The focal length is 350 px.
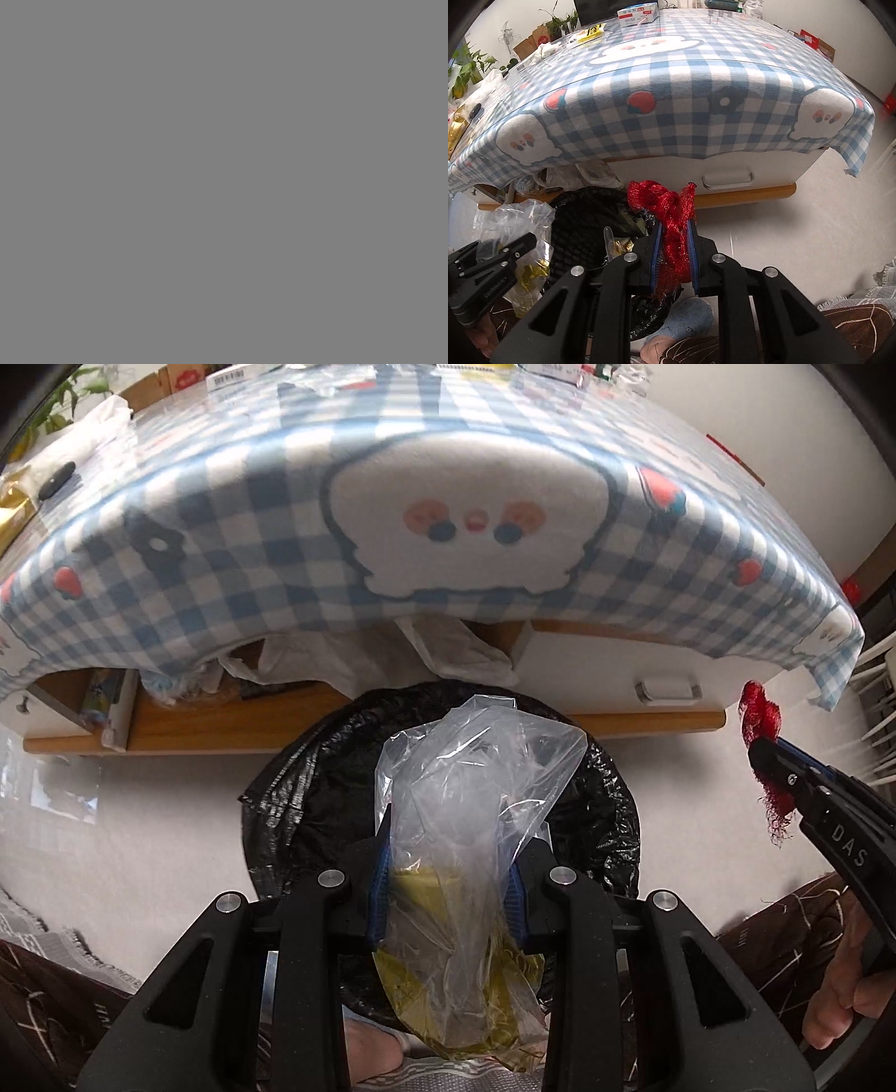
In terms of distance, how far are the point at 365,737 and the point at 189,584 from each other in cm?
17.5

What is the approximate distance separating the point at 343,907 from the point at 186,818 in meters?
0.562

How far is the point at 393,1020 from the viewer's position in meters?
0.179

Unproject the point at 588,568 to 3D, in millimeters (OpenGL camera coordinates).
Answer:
(62, 71, -129)

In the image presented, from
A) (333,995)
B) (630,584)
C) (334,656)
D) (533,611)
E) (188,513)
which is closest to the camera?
(333,995)

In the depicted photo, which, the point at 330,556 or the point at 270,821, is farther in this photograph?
the point at 270,821

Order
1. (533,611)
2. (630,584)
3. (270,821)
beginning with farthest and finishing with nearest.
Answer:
(270,821) → (533,611) → (630,584)

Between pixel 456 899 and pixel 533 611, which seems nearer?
pixel 456 899

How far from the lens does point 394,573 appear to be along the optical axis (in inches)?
5.12

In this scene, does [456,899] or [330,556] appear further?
[330,556]

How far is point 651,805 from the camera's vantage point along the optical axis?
0.538 metres

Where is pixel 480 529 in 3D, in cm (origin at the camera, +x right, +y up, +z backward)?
(1.3, 7.4, -11.1)

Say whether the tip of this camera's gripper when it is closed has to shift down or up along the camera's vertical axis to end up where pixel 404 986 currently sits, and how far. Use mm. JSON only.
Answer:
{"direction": "down", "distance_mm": 51}

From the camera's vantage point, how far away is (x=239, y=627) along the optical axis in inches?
5.69

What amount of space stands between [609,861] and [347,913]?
9.58 inches

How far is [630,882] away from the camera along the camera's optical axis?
0.229 m

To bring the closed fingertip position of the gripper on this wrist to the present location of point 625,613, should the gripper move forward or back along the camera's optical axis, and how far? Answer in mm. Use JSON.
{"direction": "forward", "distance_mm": 30}

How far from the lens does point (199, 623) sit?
0.131 meters

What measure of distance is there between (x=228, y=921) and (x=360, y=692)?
25.4cm

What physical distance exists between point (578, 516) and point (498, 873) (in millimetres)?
125

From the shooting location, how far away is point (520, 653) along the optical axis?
0.867 ft

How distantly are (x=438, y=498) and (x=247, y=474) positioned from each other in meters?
0.067

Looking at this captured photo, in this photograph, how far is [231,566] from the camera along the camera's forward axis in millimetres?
109

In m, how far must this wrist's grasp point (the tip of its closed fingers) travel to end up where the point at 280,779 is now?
0.139

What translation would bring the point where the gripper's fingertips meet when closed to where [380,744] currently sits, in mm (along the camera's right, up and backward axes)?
(-52, 26, -144)

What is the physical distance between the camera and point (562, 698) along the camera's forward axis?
13.26 inches

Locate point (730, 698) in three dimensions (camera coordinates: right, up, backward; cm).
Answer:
(42.4, 4.8, -38.0)
